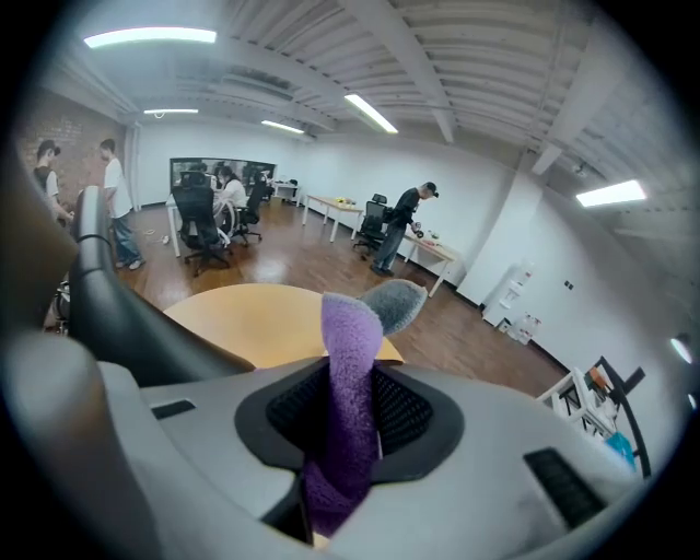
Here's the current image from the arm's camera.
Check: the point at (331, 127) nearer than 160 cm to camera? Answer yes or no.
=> no
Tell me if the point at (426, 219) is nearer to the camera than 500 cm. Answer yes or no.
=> yes
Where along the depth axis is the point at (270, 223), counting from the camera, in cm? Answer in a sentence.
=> The picture puts the point at (270, 223) at a depth of 343 cm.
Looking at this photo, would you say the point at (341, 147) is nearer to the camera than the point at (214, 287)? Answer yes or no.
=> no
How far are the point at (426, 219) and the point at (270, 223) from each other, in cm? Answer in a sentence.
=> Between the point at (426, 219) and the point at (270, 223), the distance is 335 cm.
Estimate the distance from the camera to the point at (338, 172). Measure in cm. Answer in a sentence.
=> Along the camera's viewing axis, the point at (338, 172) is 410 cm out.
